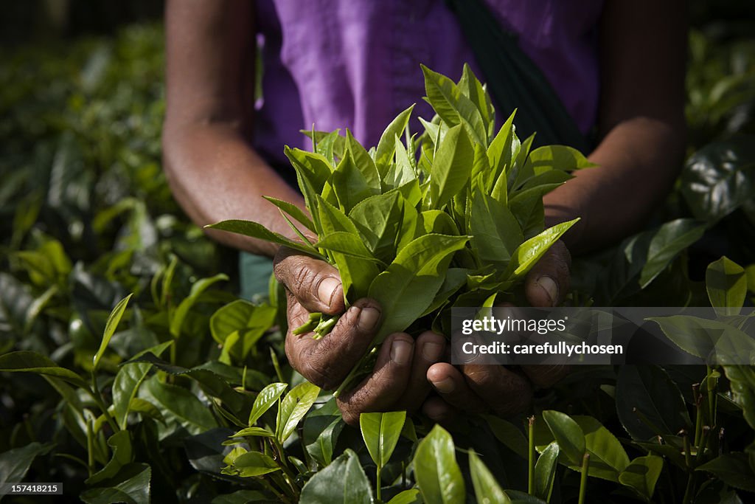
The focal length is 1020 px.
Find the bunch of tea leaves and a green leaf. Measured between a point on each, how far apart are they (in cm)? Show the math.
Bunch of tea leaves: at (425, 208), depth ~ 55.3 cm
Green leaf: at (260, 234), depth ~ 54.2 cm
Difference in the image plane ~ 8.9 cm
Depth difference = 55.3 - 54.2 = 1.1 cm
Straight-line distance = sqrt(difference in the image plane**2 + depth difference**2) = sqrt(8.9**2 + 1.1**2) = 9.0 cm
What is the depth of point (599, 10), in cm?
79.6
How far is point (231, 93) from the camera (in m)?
0.798
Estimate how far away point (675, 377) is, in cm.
59.2
